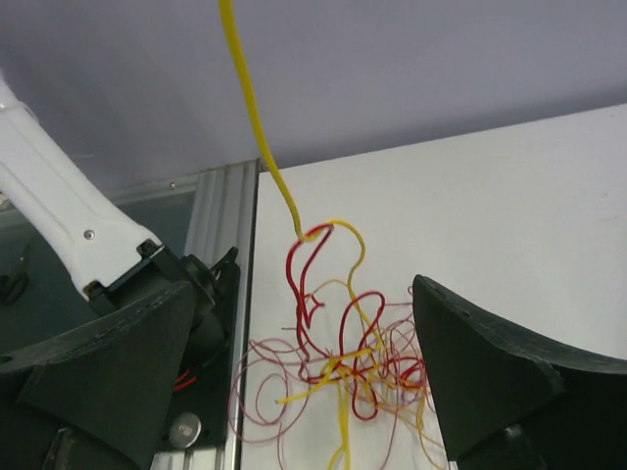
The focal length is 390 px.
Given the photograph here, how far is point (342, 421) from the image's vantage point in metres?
0.335

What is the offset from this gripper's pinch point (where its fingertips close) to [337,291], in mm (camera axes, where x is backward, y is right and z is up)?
(-270, 29, -39)

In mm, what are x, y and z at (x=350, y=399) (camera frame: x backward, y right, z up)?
(-345, 31, -144)

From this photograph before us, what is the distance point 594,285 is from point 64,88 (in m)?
0.639

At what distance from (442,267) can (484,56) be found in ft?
0.923

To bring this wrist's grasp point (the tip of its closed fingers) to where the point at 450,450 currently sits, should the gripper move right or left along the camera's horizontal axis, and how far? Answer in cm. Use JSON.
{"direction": "right", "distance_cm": 4.4}

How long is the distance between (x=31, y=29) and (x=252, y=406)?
1.548ft

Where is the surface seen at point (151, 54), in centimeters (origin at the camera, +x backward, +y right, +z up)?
(-45.8, -19.6, 21.9)

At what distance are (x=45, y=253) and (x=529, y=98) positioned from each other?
28.54 inches

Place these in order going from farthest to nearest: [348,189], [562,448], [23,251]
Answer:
[23,251]
[348,189]
[562,448]

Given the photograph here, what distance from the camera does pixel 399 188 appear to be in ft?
1.625

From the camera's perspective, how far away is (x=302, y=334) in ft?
1.298

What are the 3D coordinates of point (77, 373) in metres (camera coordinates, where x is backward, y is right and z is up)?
(-0.076, -0.047, -0.027)

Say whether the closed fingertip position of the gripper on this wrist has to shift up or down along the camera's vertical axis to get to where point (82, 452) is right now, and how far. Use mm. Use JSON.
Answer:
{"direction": "down", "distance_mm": 25}

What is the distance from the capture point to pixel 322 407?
0.345 m

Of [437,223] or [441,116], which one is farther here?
[441,116]

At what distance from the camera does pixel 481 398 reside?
8.7cm

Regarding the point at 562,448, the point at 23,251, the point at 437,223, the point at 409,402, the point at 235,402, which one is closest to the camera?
the point at 562,448

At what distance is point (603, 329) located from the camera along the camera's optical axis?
337 mm

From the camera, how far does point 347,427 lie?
33.1 cm

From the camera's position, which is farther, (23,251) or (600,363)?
(23,251)

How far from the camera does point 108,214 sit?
0.283 m

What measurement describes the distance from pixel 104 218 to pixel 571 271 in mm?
420

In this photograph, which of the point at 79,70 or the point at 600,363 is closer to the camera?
the point at 600,363

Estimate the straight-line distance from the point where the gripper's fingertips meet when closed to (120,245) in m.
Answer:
0.193

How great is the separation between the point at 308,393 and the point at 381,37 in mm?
404

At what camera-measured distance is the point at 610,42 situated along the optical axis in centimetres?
47.8
